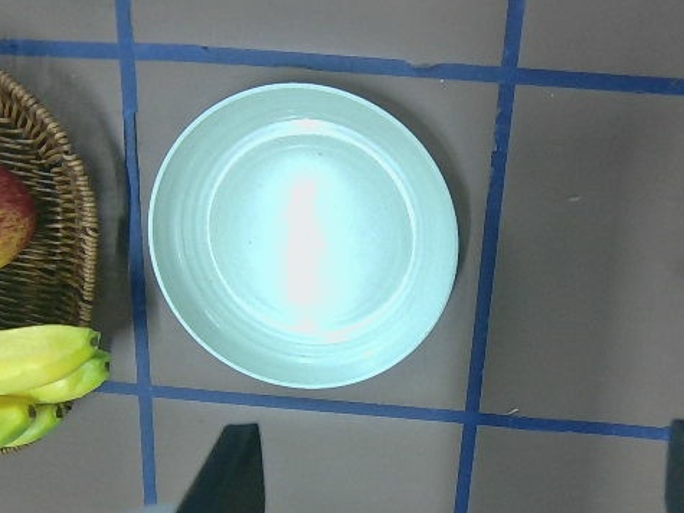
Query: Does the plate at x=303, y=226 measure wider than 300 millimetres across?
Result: No.
